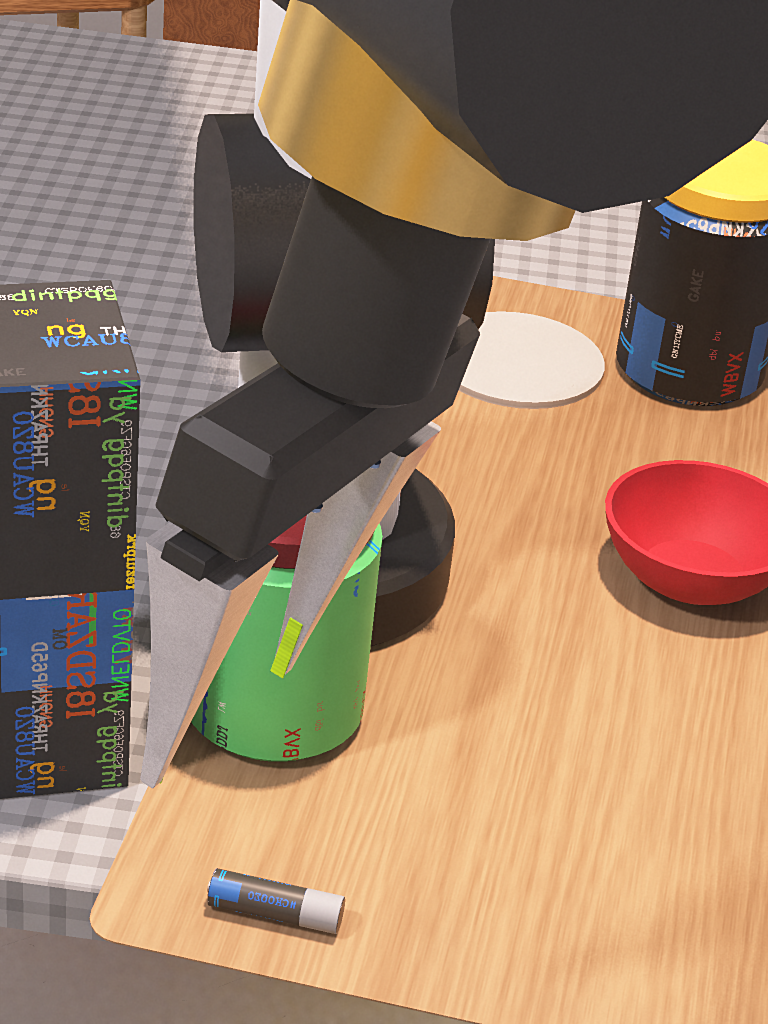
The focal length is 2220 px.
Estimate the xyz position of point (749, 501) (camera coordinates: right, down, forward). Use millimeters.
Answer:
(173, -5, 1049)

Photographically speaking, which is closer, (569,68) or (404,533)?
(569,68)

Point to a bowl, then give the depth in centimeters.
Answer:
[692, 530], 105.6 centimeters

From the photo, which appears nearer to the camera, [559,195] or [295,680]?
[559,195]

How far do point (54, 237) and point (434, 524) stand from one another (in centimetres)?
37.1

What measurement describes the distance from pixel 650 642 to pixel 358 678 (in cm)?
16.1

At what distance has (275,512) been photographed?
1.799ft

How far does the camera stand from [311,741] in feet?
2.941

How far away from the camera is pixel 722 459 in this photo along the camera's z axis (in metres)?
1.123

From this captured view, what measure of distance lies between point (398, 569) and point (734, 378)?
0.275 meters

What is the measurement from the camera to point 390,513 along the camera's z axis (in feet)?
3.200

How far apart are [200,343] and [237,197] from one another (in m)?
0.320

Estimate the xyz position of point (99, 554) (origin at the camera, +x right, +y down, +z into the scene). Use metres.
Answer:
(-0.105, 0.016, 0.817)

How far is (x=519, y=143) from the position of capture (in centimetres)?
48.0

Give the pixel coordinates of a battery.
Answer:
(276, 900)

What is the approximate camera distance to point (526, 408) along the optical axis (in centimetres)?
114.7

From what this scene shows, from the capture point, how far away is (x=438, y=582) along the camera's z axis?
98.2cm

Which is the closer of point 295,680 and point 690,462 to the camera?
point 295,680

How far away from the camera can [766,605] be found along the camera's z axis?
1.024 m
